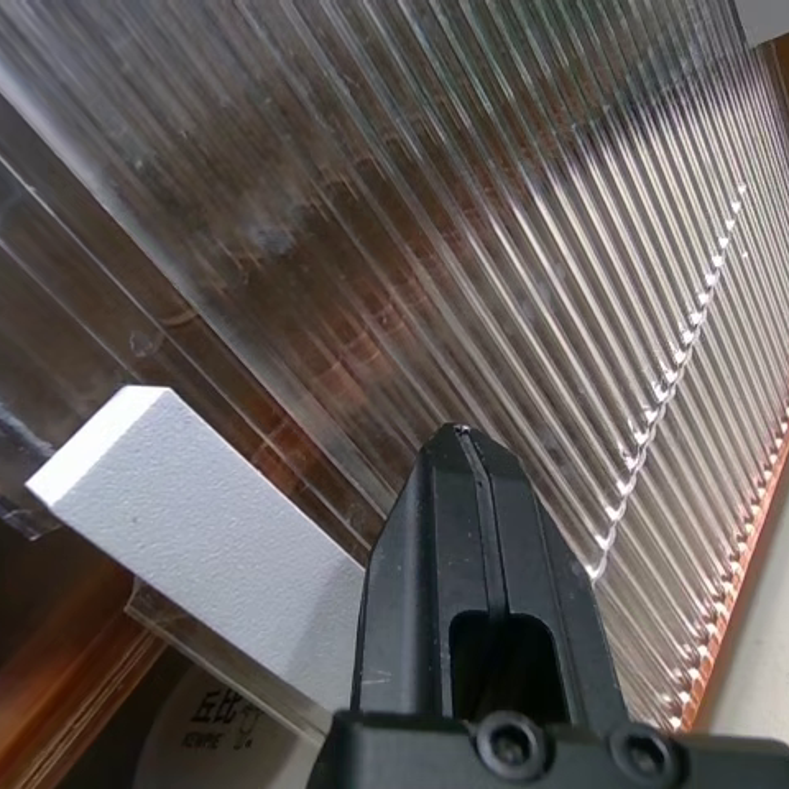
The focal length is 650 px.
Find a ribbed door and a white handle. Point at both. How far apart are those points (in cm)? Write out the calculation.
Ribbed door: pixel (548, 247), depth ≈ 14.2 cm
White handle: pixel (203, 528), depth ≈ 7.6 cm
Offset across the image ≈ 7.2 cm
Depth offset = 14.2 - 7.6 = 6.6 cm
Straight-line distance = √(offset across the image² + depth offset²) = √(7.2² + 6.6²) = 9.8 cm
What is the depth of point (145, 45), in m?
0.088
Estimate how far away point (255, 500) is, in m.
0.080
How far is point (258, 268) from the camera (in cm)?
9.8
